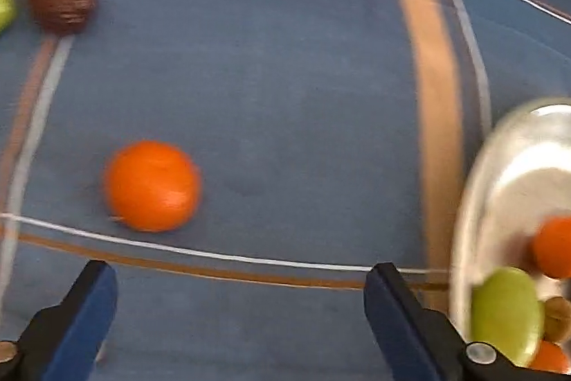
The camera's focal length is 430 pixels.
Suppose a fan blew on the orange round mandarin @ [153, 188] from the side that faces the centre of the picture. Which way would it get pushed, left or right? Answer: left
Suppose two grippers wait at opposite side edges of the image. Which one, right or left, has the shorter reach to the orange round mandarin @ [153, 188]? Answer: left
